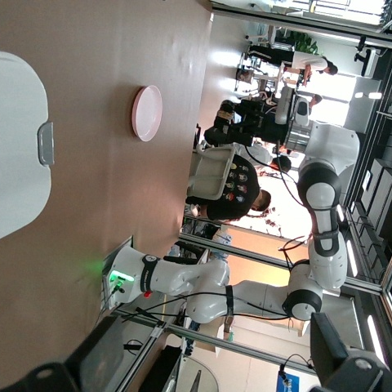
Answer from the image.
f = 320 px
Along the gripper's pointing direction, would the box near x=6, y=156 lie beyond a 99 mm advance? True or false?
true
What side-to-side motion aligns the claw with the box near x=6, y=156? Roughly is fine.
Maybe 29 cm left.
